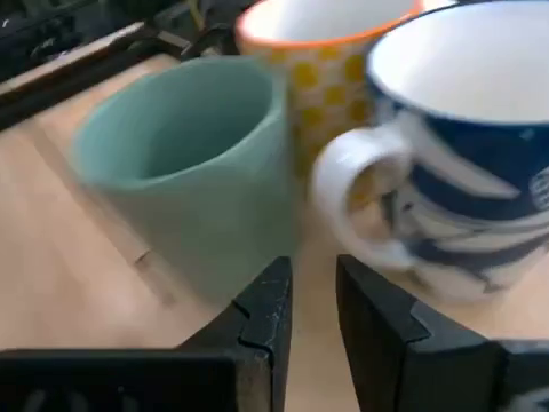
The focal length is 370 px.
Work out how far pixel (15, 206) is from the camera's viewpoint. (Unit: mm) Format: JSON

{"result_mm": 375}

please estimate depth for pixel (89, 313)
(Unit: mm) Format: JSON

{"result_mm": 267}

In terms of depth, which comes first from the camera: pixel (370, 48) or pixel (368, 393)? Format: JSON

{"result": "pixel (368, 393)"}

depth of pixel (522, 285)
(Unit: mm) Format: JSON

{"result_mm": 173}

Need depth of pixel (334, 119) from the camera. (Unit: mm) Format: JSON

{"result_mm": 167}

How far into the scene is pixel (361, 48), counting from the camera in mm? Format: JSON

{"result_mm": 144}

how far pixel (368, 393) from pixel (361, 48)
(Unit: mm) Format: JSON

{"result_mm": 122}

